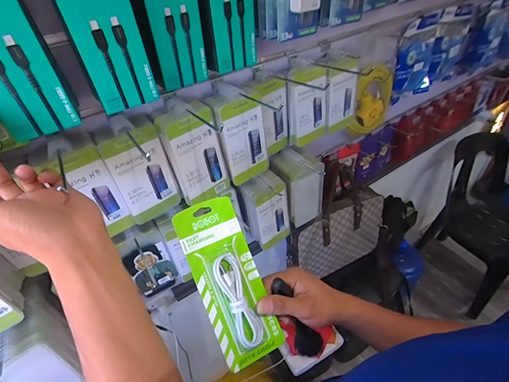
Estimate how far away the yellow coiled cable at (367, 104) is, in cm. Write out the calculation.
Opposite edges: (380, 63), (363, 135)
Real size ≈ 20.9 cm
Size in the image = √((380 - 363)² + (135 - 63)²) = 74 px
Focal length ≈ 280 px
Distance from the camera = focal length · real size / size in the image = 280 · 20.9 / 74 = 79.1 cm
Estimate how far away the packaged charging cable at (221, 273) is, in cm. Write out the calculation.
Opposite edges: (198, 203), (260, 359)
Real size ≈ 20.9 cm
Size in the image = √((260 - 198)² + (359 - 203)²) = 168 px
Distance from the camera = focal length · real size / size in the image = 280 · 20.9 / 168 = 34.8 cm
